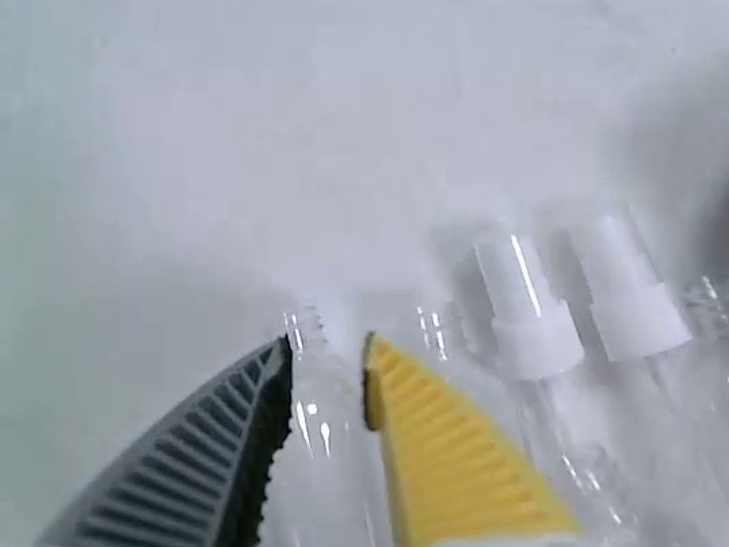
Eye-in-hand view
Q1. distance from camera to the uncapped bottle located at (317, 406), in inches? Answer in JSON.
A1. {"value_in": 8.7}

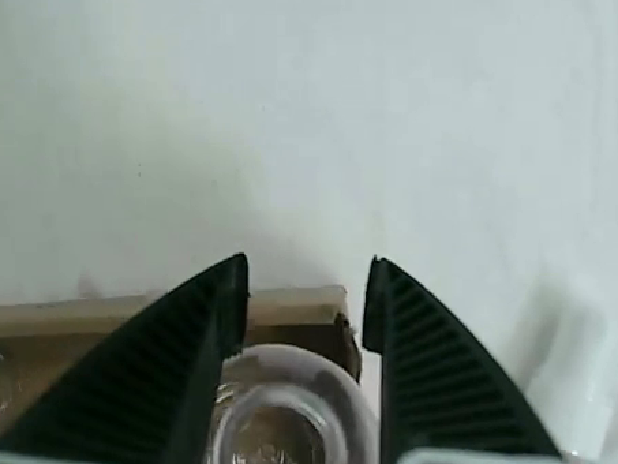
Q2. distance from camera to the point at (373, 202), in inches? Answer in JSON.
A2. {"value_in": 8.1}

